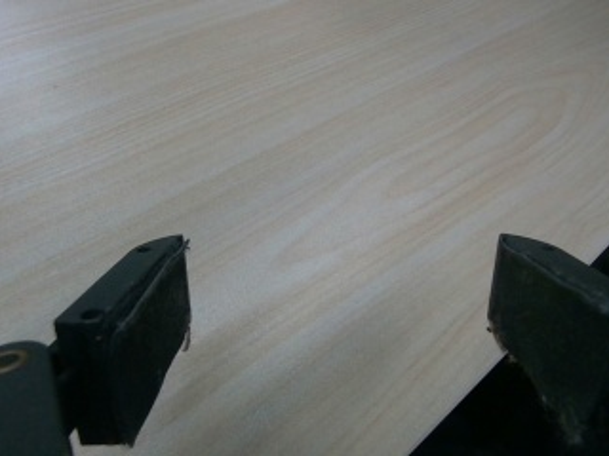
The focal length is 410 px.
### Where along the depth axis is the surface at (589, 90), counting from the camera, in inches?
8.2 inches

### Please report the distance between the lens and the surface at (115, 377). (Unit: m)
0.062 meters

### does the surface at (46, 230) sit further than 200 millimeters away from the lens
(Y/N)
N

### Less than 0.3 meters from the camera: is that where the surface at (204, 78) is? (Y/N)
Y

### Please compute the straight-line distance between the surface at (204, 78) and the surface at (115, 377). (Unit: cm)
14.7 centimeters

